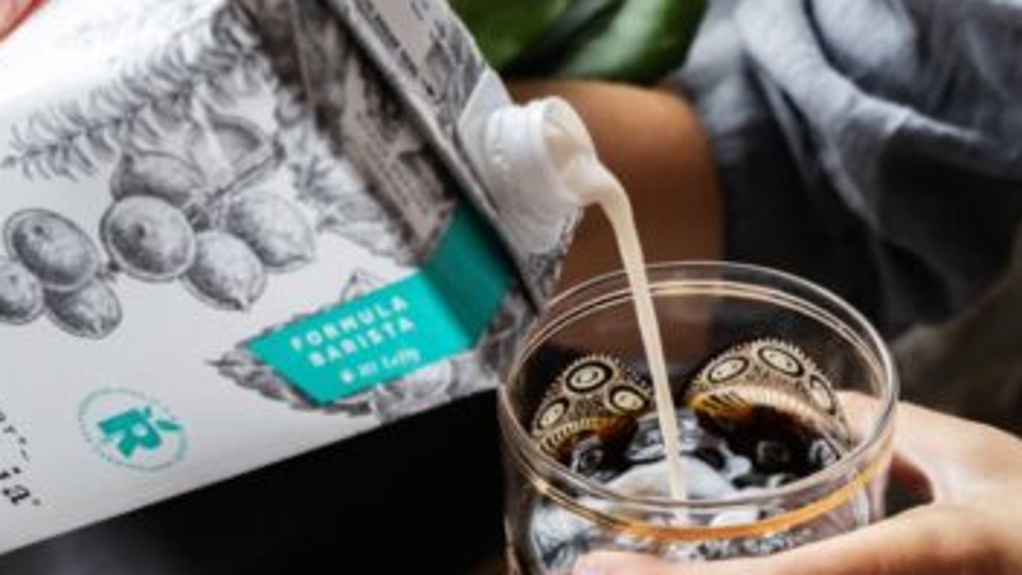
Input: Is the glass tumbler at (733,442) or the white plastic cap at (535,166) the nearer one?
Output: the white plastic cap
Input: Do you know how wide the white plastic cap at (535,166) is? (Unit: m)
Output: 0.028 m
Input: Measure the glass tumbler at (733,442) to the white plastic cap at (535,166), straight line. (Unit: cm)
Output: 11.5 cm
